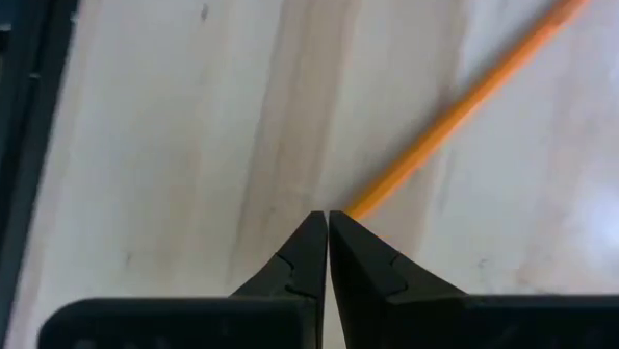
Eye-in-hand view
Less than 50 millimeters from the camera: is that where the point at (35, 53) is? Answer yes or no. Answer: no
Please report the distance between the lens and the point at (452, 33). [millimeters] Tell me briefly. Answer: Looks like 129 millimeters.
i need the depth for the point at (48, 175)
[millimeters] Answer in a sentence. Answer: That's 114 millimeters.
